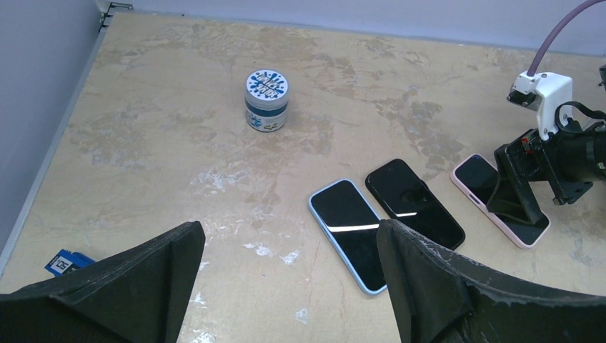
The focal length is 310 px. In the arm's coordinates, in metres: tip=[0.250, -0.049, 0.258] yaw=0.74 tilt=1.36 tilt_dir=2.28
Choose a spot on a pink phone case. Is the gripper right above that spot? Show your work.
Pink phone case: pixel (522, 246)
Going straight down, the gripper lands at: (275, 300)
Offset right in the image ≈ 0.347 m
Offset up in the image ≈ 0.075 m
Image right, in the arm's axes = (cos(yaw), sin(yaw)) = (cos(0.74), sin(0.74)) = (0.738, 0.674)
Image up, in the arm's axes = (-sin(yaw), cos(yaw)) = (-0.674, 0.738)
Move = offset right · image right + offset up · image up = 0.347 · (0.738, 0.674) + 0.075 · (-0.674, 0.738) = (0.206, 0.289) m
New position = tip + move = (0.250, -0.049) + (0.206, 0.289) = (0.456, 0.240) m
Length of the move = √(0.206² + 0.289²) = 0.355 m
Lined up (within 0.02 m)? 0.355 ≥ 0.02, so no
